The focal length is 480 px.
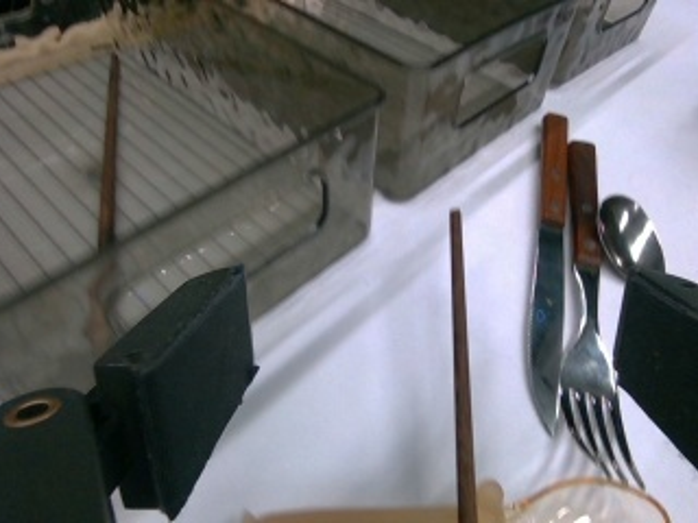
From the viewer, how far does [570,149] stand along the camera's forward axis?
0.877 ft

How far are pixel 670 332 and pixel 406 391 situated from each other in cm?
12.1

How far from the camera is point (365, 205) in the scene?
0.703 feet

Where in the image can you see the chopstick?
(459, 360)

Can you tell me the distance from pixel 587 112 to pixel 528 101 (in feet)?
0.185

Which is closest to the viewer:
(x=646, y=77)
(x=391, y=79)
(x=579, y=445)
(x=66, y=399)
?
(x=66, y=399)

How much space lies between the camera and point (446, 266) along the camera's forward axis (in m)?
0.224

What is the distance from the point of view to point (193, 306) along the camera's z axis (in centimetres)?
8.3

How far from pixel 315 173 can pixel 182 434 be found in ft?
0.377

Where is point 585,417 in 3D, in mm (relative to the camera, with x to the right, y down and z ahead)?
(92, 61, 176)

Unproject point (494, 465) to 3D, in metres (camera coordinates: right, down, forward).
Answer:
(0.053, 0.074, 0.167)

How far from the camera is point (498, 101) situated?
0.852 feet

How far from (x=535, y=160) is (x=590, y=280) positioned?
0.094m

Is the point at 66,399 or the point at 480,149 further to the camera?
the point at 480,149

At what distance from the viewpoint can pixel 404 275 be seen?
0.724 ft

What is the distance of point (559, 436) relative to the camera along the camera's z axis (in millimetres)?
173

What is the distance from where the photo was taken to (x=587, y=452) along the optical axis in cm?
16.9

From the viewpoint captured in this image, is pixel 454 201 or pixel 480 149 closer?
pixel 454 201
